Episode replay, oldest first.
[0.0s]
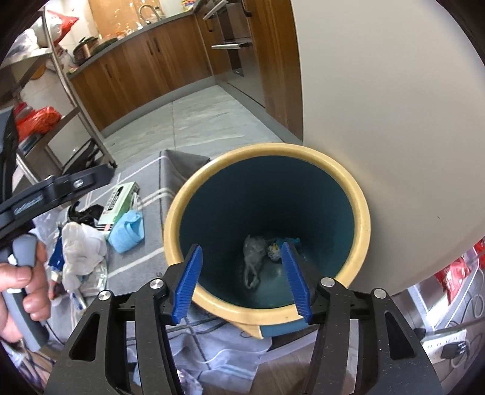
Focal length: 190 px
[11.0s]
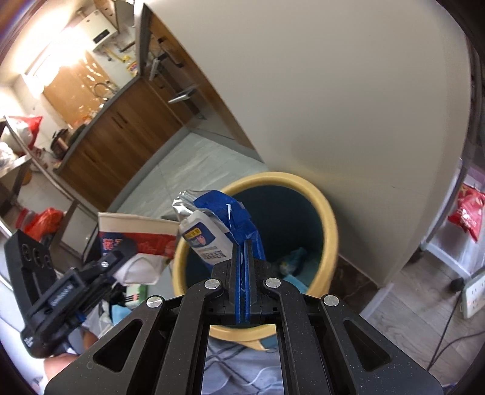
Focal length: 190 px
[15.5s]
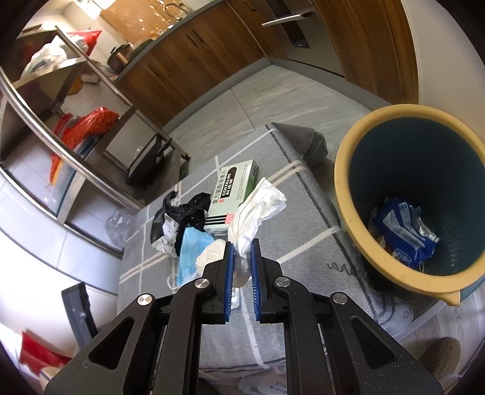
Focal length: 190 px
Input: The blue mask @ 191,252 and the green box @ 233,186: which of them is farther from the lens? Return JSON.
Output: {"value": "green box"}
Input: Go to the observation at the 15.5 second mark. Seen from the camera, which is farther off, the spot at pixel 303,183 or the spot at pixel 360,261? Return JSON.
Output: {"value": "spot at pixel 303,183"}
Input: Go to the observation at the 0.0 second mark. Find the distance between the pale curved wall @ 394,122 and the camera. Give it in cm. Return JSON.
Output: {"value_cm": 12.1}
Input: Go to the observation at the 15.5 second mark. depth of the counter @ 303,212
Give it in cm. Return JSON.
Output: {"value_cm": 22.7}
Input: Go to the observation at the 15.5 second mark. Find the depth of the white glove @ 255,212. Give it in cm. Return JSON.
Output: {"value_cm": 12.7}
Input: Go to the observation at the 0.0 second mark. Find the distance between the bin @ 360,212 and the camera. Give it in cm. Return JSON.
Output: {"value_cm": 18.4}
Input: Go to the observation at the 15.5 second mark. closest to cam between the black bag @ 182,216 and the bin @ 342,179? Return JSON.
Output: {"value": "bin"}
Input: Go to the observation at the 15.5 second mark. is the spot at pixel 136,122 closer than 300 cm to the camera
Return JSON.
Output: {"value": true}
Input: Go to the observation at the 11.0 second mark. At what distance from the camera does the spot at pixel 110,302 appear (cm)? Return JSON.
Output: {"value_cm": 29.3}
